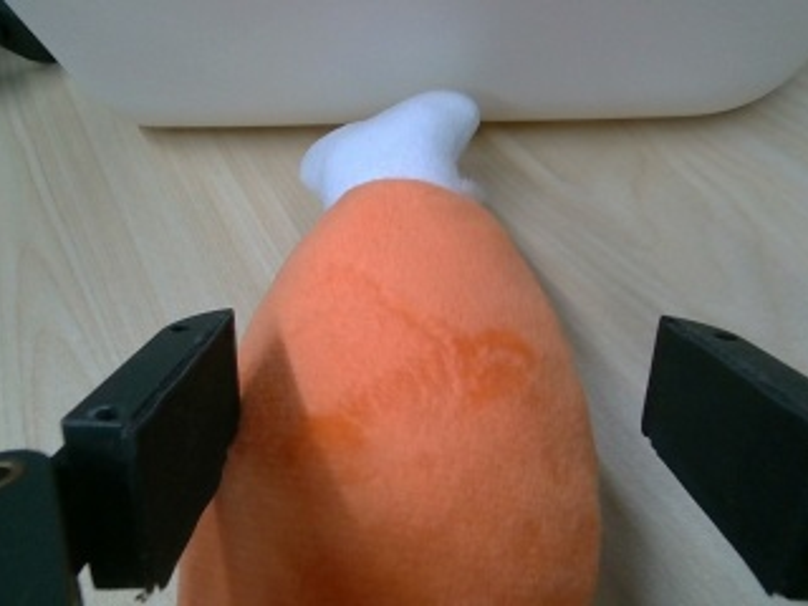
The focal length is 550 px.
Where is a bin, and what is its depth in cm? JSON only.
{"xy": [422, 51], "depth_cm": 15.4}
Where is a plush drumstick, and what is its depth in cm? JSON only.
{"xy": [422, 407], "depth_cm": 8.5}
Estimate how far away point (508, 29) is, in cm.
14.4
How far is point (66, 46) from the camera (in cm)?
17.3
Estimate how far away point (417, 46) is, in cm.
15.3
